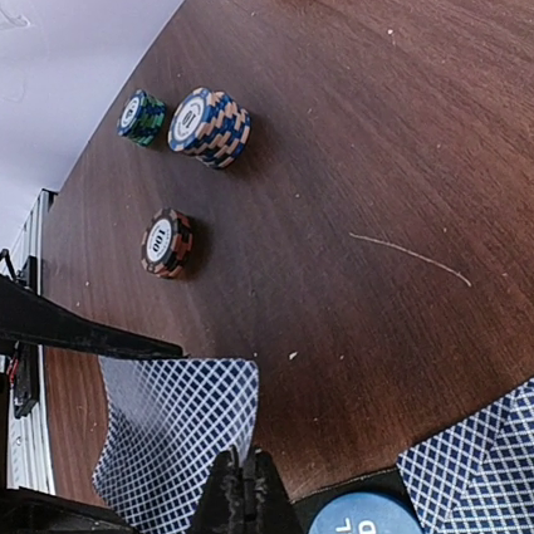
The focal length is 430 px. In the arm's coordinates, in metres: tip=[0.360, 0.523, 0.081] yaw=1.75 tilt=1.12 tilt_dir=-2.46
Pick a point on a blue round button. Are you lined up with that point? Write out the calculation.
Blue round button: pixel (359, 519)
Going straight down, the gripper lands at: (371, 455)
Error right in the picture ≈ -0.003 m
Error up in the picture ≈ -0.022 m
Picture right, in the arm's axes = (cos(yaw), sin(yaw)) = (cos(1.75), sin(1.75)) = (-0.178, 0.984)
Picture up, in the arm's axes = (-sin(yaw), cos(yaw)) = (-0.984, -0.178)
Move = error right × picture right + error up × picture up = -0.003 × (-0.178, 0.984) + (-0.022) × (-0.984, -0.178) = (0.022, 0.001) m
New position = tip + move = (0.360, 0.523) + (0.022, 0.001) = (0.382, 0.524) m
Length of the move = √(0.022² + 0.001²) = 0.022 m
Lined up (within 0.02 m)? 0.022 ≥ 0.02, so no
